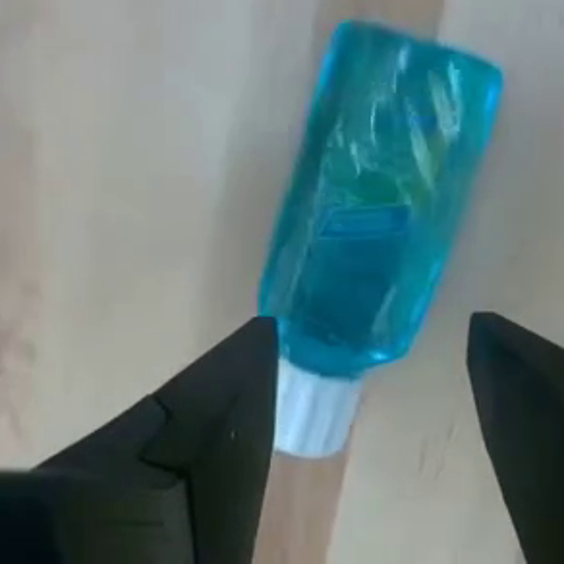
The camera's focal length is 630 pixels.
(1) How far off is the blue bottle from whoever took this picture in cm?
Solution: 12.4
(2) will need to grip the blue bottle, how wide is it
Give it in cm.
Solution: 3.6
